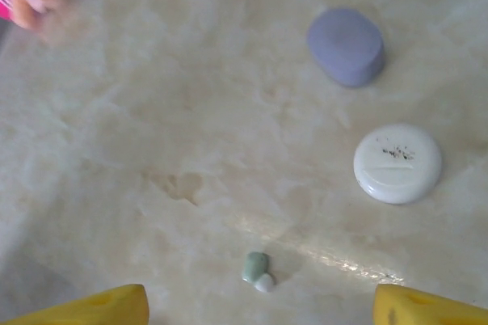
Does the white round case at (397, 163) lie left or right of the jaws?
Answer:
Right!
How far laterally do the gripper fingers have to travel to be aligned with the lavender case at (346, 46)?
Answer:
That's 0.059m to the right.
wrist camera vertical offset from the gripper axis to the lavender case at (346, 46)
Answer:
Go 0.061m up.
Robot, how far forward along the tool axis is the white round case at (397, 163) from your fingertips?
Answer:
Around 0.100m forward.
